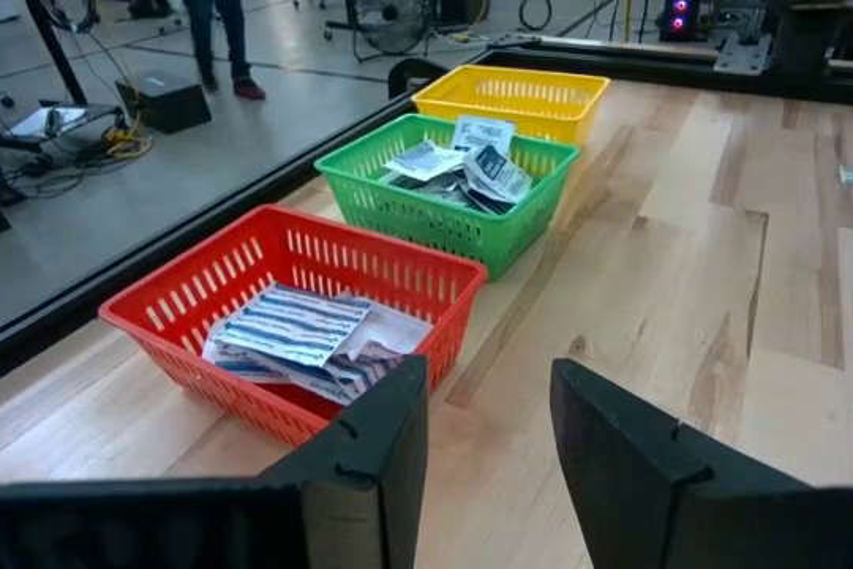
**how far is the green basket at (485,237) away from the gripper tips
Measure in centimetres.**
20.9 cm from the fingertips.

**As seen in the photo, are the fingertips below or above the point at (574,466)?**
The fingertips appear above the point at (574,466) in the photo.

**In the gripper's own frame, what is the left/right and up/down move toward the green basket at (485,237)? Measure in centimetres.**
Go 1.3 cm to the right and 2.2 cm down.

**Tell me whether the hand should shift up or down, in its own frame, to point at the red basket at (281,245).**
For pointing at the red basket at (281,245), the required vertical shift in the end effector's frame is down.

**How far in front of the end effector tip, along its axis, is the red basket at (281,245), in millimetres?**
Still 205 mm.

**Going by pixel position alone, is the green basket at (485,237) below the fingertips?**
No.

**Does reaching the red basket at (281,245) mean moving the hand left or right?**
My answer: left.

